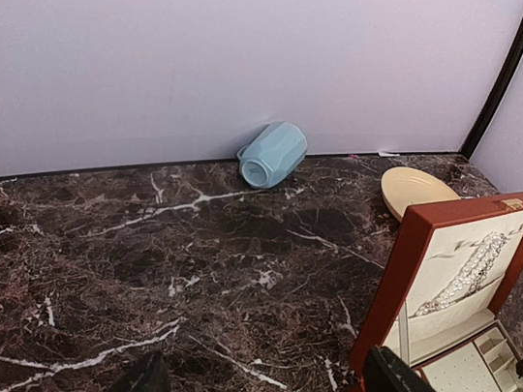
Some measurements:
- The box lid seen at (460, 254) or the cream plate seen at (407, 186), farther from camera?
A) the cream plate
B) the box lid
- A
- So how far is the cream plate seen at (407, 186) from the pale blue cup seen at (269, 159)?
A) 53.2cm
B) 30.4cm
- B
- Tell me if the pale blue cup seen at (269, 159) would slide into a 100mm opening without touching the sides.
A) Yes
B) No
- A
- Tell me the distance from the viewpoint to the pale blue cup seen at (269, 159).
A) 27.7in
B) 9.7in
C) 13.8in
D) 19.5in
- D
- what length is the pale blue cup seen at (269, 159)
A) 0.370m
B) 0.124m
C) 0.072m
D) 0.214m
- B
